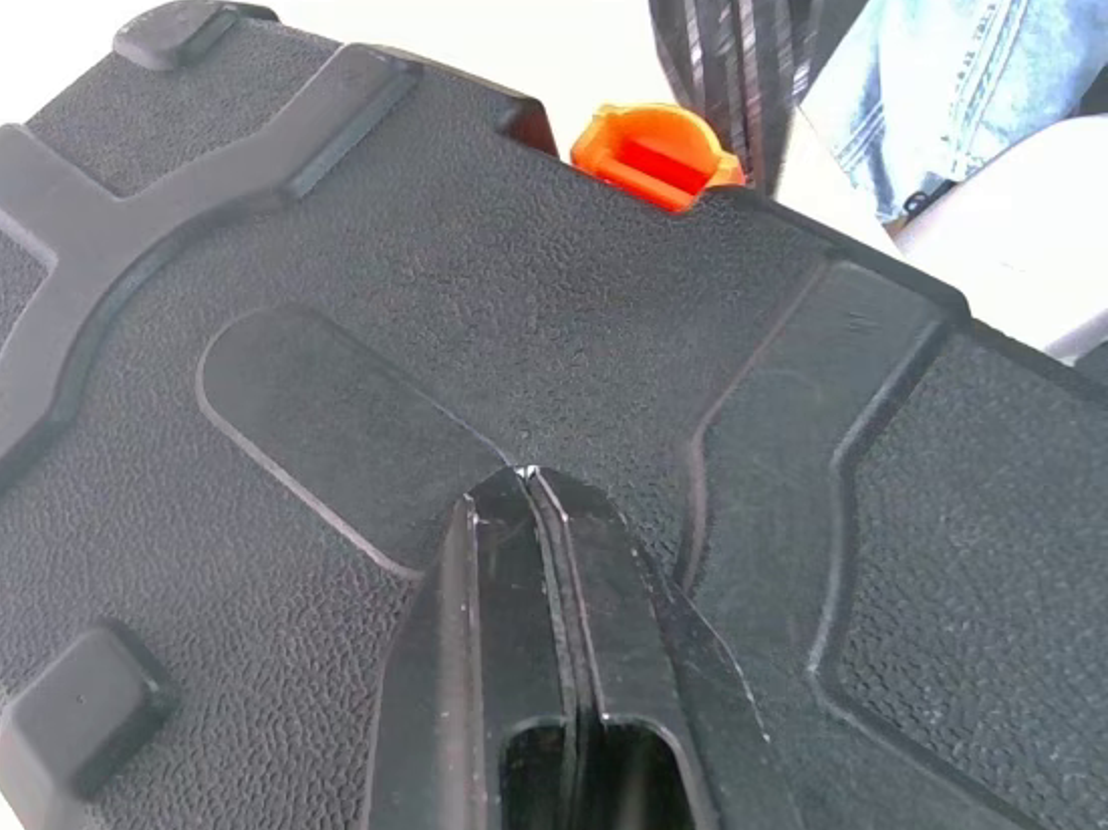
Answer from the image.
What is the length of the orange latch at x=657, y=152 at its widest or tallest, whichever is longer?
Approx. 2.4 cm
I want to know how far the orange latch at x=657, y=152 is from the camera.
Approx. 12.6 cm
